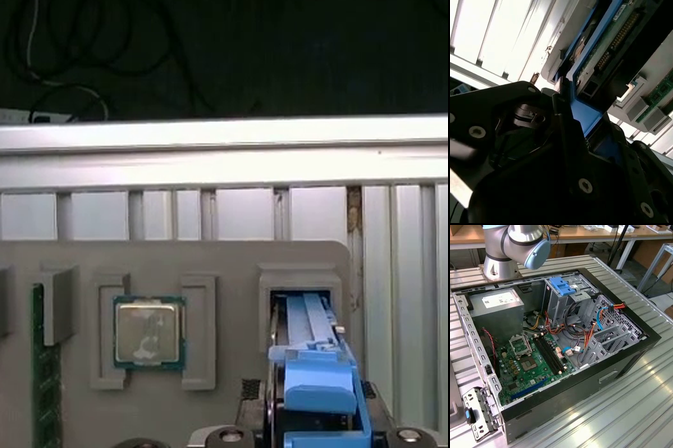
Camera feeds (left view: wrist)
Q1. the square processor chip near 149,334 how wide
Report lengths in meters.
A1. 0.036 m

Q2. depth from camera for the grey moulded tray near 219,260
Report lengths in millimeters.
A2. 266 mm

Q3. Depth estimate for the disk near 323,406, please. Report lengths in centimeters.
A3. 12.3 cm

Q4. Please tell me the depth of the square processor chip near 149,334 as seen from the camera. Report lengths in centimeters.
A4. 25.5 cm

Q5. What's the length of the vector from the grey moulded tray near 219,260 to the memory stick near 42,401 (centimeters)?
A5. 11.0 cm

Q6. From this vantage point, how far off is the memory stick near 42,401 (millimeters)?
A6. 247 mm

